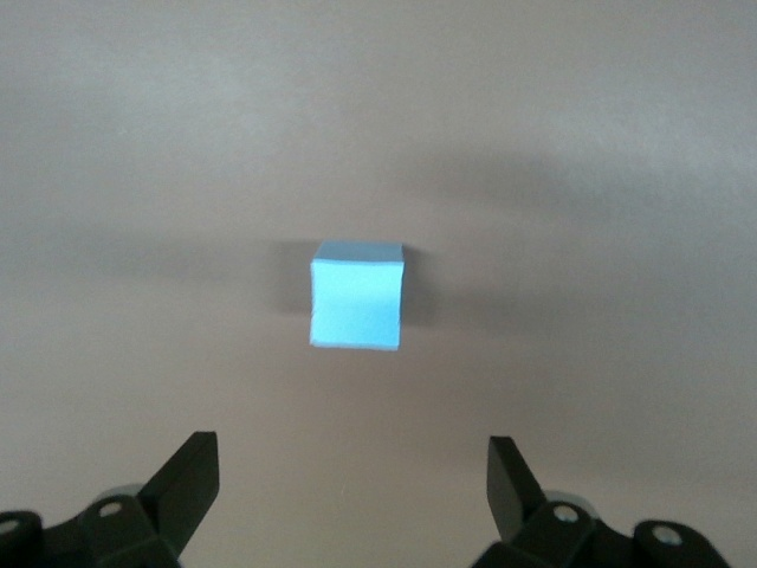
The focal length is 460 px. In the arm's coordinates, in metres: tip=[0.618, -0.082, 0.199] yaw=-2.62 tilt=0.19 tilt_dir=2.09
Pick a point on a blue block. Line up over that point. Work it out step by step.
Blue block: at (356, 296)
Spot straight below the gripper: (365, 324)
Gap right in the picture ≈ -0.005 m
Gap up in the picture ≈ 0.019 m
Picture right, in the arm's axes = (cos(yaw), sin(yaw)) = (cos(-2.62), sin(-2.62)) = (-0.867, -0.498)
Picture up, in the arm's axes = (-sin(yaw), cos(yaw)) = (0.498, -0.867)
Move = gap right · picture right + gap up · picture up = -0.005 · (-0.867, -0.498) + 0.019 · (0.498, -0.867) = (0.014, -0.014) m
Target = tip + move = (0.618, -0.082) + (0.014, -0.014) = (0.632, -0.096) m
Distance to move = √(0.014² + (-0.014)²) = 0.01980 m
Lined up already (within 0.02 m)? 0.01980 < 0.02, so yes
